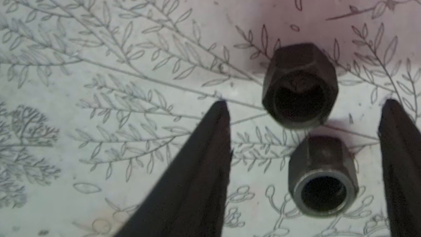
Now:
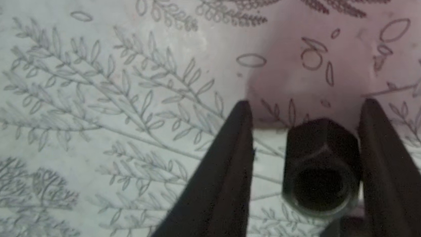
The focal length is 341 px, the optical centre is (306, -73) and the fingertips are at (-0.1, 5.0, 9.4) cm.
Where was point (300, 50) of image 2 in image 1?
out of view
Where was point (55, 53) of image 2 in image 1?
out of view
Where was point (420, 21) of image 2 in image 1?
out of view
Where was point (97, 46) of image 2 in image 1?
out of view
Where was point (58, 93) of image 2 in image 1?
[38, 27]
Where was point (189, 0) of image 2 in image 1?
out of view
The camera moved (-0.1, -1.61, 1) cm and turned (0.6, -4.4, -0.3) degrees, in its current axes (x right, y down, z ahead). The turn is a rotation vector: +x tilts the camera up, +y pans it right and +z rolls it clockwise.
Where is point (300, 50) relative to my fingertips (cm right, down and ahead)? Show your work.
Same point in image 1: out of view, so can't triangulate
Estimated depth ≈ 9.2 cm
Right of the camera ≈ -0.1 cm
Down from the camera ≈ 3.1 cm
Offset = (right, down, depth) - fingertips = (-0.1, 3.1, 9.2) - (-0.1, 5.0, 9.4) = (0.0, -1.9, -0.2) cm
Between the fingers? no
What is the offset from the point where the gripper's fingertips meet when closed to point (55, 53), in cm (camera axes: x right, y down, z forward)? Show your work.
Same point in image 1: out of view, so can't triangulate
Estimated depth ≈ 9.6 cm
Right of the camera ≈ -7.1 cm
Down from the camera ≈ 3.3 cm
Offset = (right, down, depth) - fingertips = (-7.1, 3.3, 9.6) - (-0.1, 5.0, 9.4) = (-7.0, -1.7, 0.2) cm
Between the fingers? no
